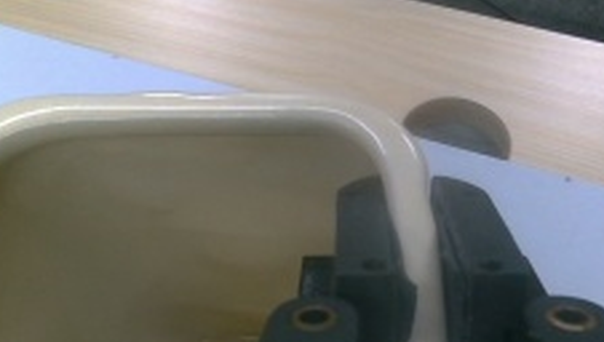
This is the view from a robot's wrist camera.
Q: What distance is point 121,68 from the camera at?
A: 10.3 inches
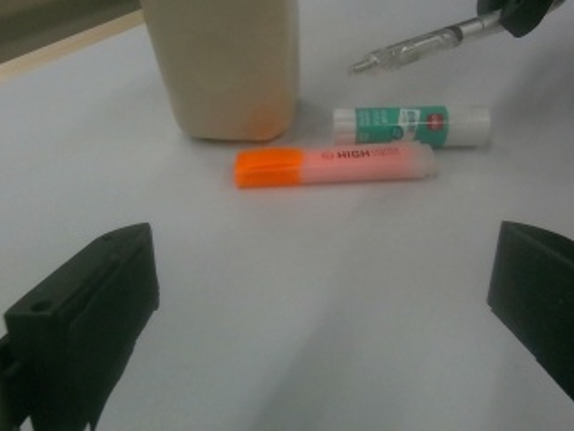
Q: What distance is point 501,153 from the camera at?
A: 9.8 inches
